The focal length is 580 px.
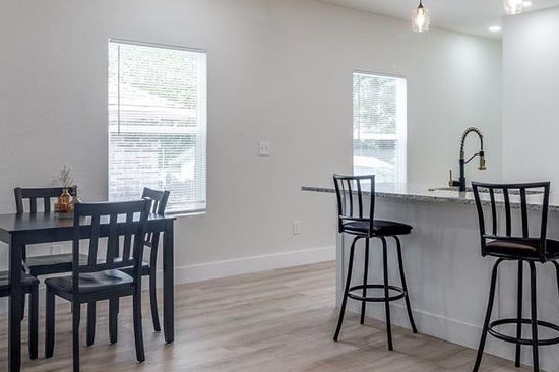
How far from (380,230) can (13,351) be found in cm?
207

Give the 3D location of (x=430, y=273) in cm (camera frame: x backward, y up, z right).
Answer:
(-363, -56, 96)

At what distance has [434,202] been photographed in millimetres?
3460

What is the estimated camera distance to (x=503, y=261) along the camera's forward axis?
317 cm

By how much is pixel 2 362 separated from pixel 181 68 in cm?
280

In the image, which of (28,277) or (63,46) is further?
(63,46)

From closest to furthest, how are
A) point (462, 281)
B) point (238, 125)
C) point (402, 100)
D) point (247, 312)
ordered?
point (462, 281), point (247, 312), point (238, 125), point (402, 100)

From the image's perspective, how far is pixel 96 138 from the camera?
190 inches

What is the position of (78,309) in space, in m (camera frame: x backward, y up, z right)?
(-3.16, -0.63, -1.03)

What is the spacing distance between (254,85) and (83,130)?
165 centimetres

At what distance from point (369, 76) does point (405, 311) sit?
3.47m

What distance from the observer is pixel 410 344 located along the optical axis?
352cm

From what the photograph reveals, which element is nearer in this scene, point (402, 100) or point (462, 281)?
point (462, 281)

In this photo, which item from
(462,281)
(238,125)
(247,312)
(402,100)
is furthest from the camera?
(402,100)

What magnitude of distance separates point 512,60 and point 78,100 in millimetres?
4637

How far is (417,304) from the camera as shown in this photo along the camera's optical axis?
3.74m

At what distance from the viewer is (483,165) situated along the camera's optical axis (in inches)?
137

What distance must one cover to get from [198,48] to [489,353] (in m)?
3.55

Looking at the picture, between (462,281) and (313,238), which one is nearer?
(462,281)

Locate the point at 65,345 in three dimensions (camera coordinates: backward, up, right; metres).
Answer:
(-3.71, -0.95, -1.28)

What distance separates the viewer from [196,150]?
5.38 meters

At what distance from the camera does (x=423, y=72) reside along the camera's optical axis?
703 cm

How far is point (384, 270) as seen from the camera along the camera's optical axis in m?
3.69
